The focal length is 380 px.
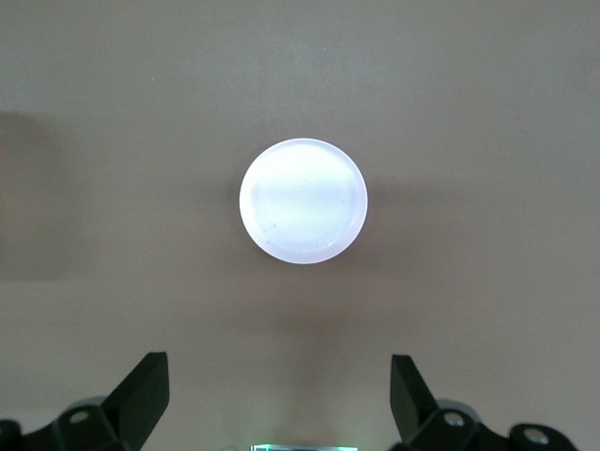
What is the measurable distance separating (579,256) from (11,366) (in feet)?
3.125

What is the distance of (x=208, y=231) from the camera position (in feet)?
1.913

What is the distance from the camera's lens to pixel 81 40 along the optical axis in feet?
1.704

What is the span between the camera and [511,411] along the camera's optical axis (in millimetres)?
647

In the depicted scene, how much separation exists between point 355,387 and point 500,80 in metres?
0.527

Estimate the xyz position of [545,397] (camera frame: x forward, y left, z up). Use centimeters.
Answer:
(63.7, -42.1, -29.5)

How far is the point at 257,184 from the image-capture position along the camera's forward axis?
55.4 cm

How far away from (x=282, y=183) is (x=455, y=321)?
35.6cm

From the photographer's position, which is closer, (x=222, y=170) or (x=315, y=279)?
(x=222, y=170)

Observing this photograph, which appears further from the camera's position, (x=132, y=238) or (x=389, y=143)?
(x=132, y=238)

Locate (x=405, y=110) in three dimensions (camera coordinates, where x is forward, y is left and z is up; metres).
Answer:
(0.528, -0.147, 0.161)

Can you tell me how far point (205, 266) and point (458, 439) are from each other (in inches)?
21.12

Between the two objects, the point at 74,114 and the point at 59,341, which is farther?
the point at 59,341

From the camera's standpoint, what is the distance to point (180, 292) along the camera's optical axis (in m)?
0.610

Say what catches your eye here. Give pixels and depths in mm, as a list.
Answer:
- pink plate (302, 201): 561 mm

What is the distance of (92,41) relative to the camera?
519mm

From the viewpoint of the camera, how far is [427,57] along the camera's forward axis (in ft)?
1.672

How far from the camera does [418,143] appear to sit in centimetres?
53.9
